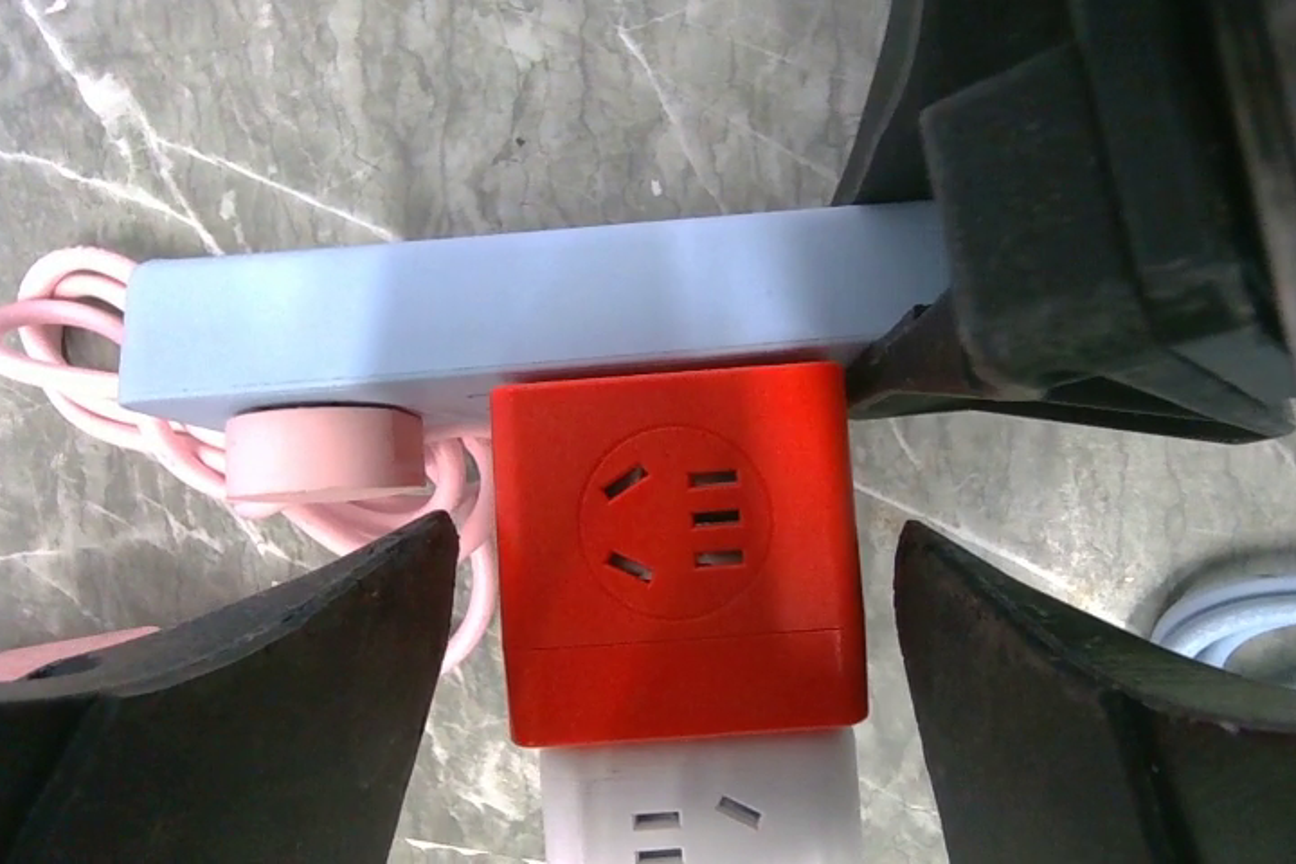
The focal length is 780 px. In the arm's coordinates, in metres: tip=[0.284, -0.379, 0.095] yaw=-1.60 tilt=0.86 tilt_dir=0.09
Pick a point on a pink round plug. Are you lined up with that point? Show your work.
Pink round plug: pixel (335, 454)
Spot straight below the gripper: (675, 527)
Offset right in the picture ≈ -0.055 m
Offset up in the picture ≈ 0.014 m
Picture right, in the arm's axes = (cos(yaw), sin(yaw)) = (cos(-1.60), sin(-1.60)) = (-0.029, -1.000)
Picture up, in the arm's axes = (-sin(yaw), cos(yaw)) = (1.000, -0.029)
Move = offset right × picture right + offset up × picture up = -0.055 × (-0.029, -1.000) + 0.014 × (1.000, -0.029) = (0.016, 0.055) m
Target = tip + move = (0.284, -0.379) + (0.016, 0.055) = (0.300, -0.324) m
Distance to move = √(0.016² + 0.055²) = 0.057 m
Lined up (within 0.02 m)? 0.057 ≥ 0.02, so no
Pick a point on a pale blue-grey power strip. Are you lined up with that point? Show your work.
Pale blue-grey power strip: pixel (404, 324)
Spot straight below the gripper: (675, 527)
Offset right in the picture ≈ -0.043 m
Offset up in the picture ≈ 0.037 m
Picture right, in the arm's axes = (cos(yaw), sin(yaw)) = (cos(-1.60), sin(-1.60)) = (-0.029, -1.000)
Picture up, in the arm's axes = (-sin(yaw), cos(yaw)) = (1.000, -0.029)
Move = offset right × picture right + offset up × picture up = -0.043 × (-0.029, -1.000) + 0.037 × (1.000, -0.029) = (0.038, 0.042) m
Target = tip + move = (0.284, -0.379) + (0.038, 0.042) = (0.322, -0.337) m
Distance to move = √(0.038² + 0.042²) = 0.057 m
Lined up (within 0.02 m)? 0.057 ≥ 0.02, so no
